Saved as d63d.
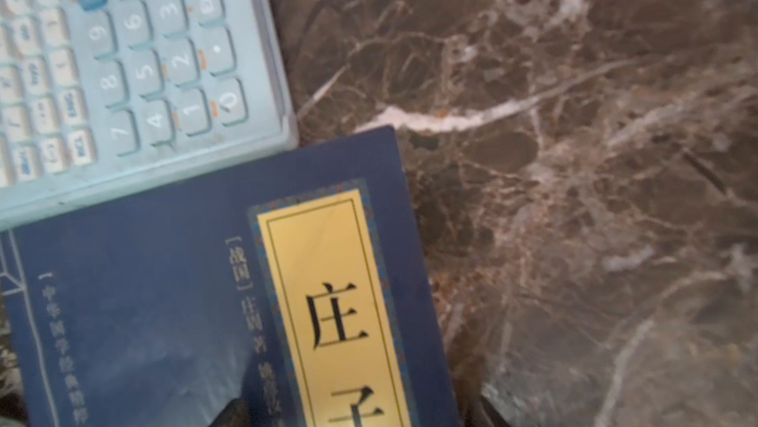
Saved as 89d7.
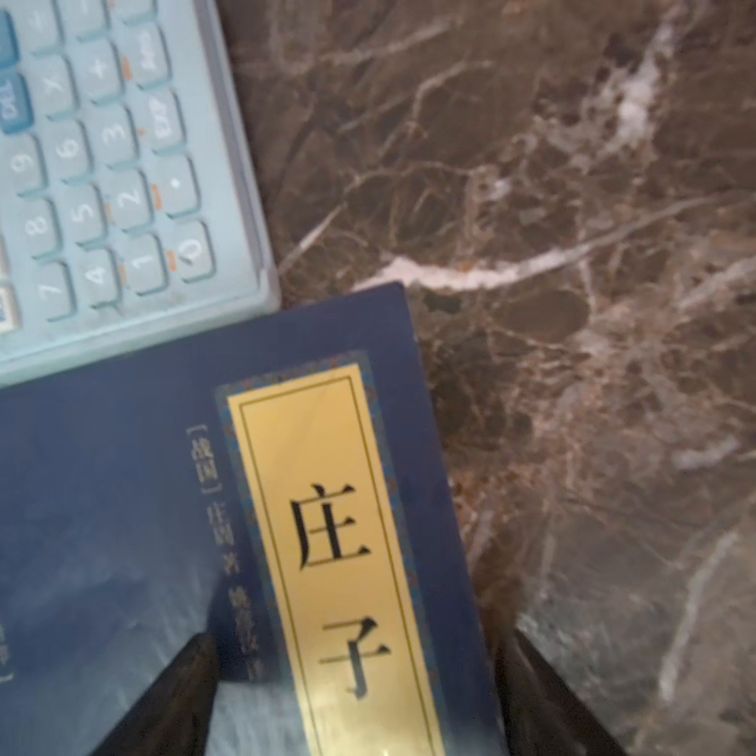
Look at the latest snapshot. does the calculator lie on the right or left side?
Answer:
left
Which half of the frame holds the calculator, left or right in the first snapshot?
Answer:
left
